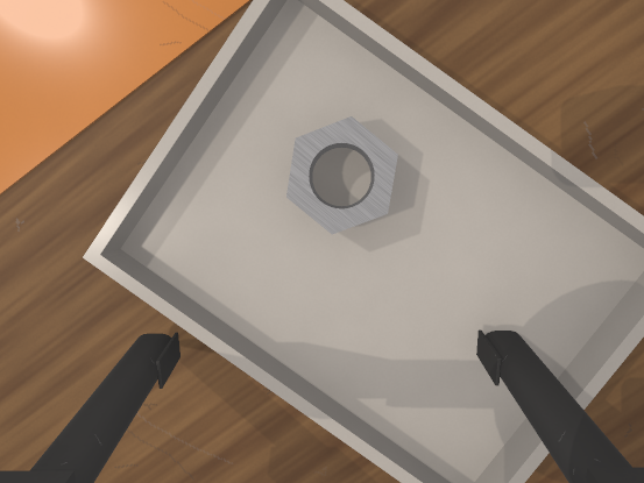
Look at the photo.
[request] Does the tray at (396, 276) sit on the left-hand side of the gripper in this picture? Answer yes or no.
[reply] No.
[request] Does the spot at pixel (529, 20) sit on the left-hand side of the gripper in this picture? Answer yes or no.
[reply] No.
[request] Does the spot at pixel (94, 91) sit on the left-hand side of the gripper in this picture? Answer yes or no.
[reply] Yes.
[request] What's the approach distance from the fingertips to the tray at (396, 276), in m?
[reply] 0.009 meters.
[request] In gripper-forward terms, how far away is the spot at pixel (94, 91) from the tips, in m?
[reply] 0.025 meters.
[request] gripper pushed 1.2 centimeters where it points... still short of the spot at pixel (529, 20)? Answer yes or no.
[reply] Yes.
